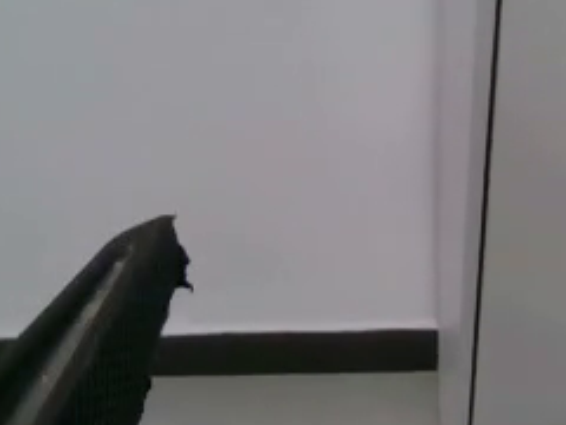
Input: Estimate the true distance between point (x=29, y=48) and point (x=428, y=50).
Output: ~29.9 centimeters
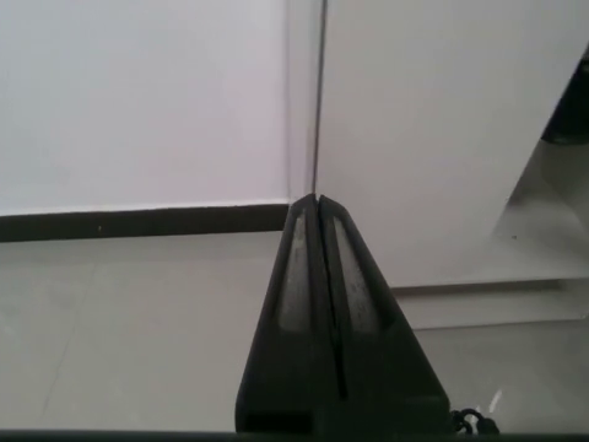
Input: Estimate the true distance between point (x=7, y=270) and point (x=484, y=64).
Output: ~74.6 centimeters
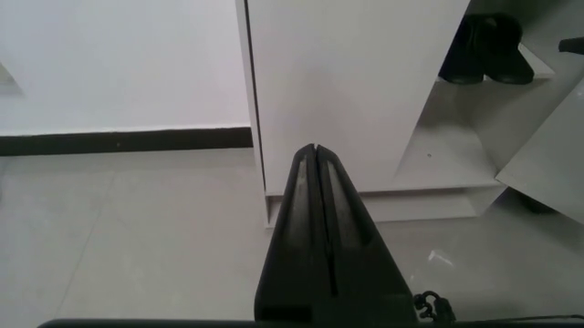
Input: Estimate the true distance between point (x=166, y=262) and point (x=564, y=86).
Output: ~67.3 centimeters
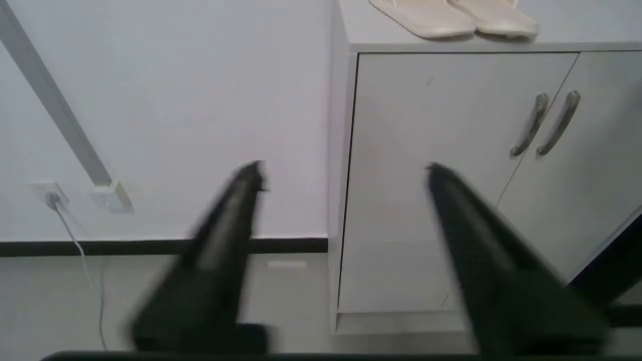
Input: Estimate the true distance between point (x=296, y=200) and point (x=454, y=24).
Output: ~53.7 centimeters
